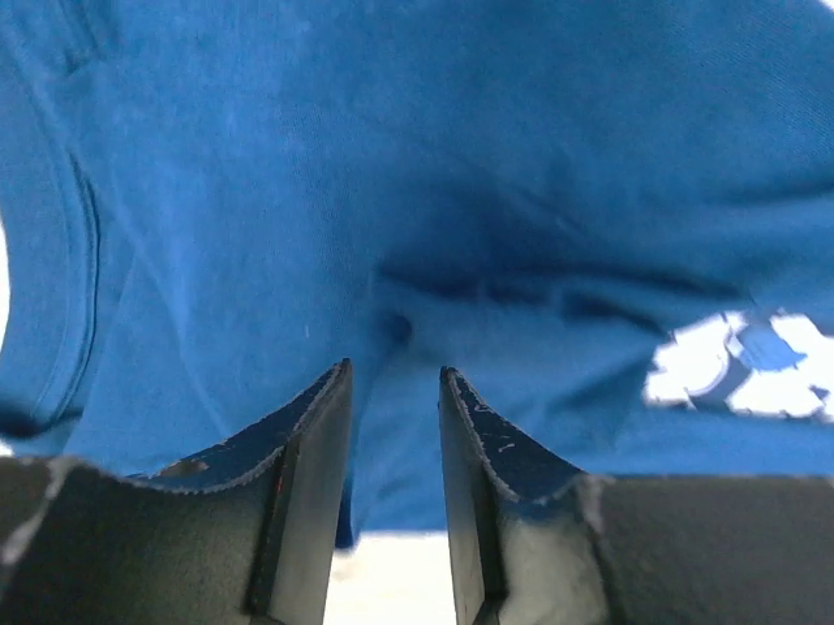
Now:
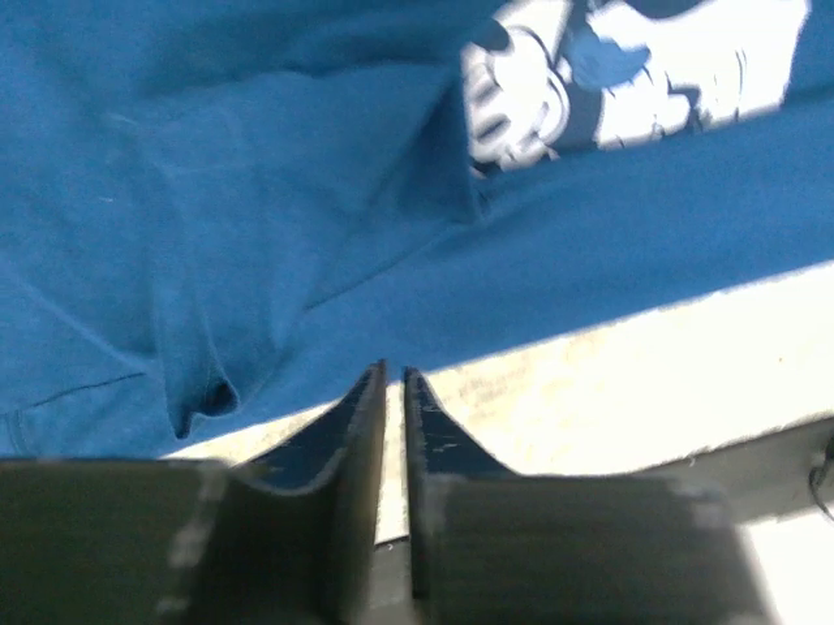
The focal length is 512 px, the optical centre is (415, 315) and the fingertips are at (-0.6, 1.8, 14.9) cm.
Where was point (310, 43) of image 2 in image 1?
[565, 290]
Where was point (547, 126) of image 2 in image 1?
[698, 384]
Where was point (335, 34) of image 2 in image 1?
[586, 289]
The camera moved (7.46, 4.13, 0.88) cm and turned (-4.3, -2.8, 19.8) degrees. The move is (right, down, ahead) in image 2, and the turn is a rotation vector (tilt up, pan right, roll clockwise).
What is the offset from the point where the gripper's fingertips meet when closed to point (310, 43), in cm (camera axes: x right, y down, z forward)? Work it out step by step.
Match in image 1: (565, 290)
Lens distortion: small
Without the rotation = (565, 290) rotated by (4.3, 2.8, -19.8) degrees = (569, 196)
Shift in x = 569 − 310 = 259 px
Pixels from centre = 569 − 415 = 154 px
Depth = (focal length × move right − pixels from centre × move ahead) / shift = (512 × 7.46 − 154 × 0.88) / 259 = (3819.52 − 135.52) / 259 = 3684 / 259 = 14.2 cm
Right of the camera = (x − centre x) × depth / focal length = (310 − 415) × 14.2 / 512 = -2.9 cm
Down from the camera = (y − centre y) × depth / focal length = (43 − 315) × 14.2 / 512 = -7.5 cm
From the fingertips = (right, down, depth) − fingertips = (-2.9, -7.5, 14.2) − (-0.6, 1.8, 14.9) = (-2.3, -9.3, -0.7) cm
Between the fingers? no
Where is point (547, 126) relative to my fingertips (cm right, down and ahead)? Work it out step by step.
Match in image 1: (698, 384)
Lens distortion: small
Without the rotation = (698, 384) rotated by (4.3, 2.8, -19.8) degrees = (731, 240)
Shift in x = 731 − 547 = 184 px
Pixels from centre = 731 − 415 = 316 px
Depth = (focal length × move right − pixels from centre × move ahead) / shift = (512 × 7.46 − 316 × 0.88) / 184 = (3819.52 − 278.08) / 184 = 3541.44 / 184 = 19.2 cm
Right of the camera = (x − centre x) × depth / focal length = (547 − 415) × 19.2 / 512 = 5.0 cm
Down from the camera = (y − centre y) × depth / focal length = (126 − 315) × 19.2 / 512 = -7.1 cm
From the fingertips = (right, down, depth) − fingertips = (5.0, -7.1, 19.2) − (-0.6, 1.8, 14.9) = (5.6, -8.9, 4.3) cm
Between the fingers? no
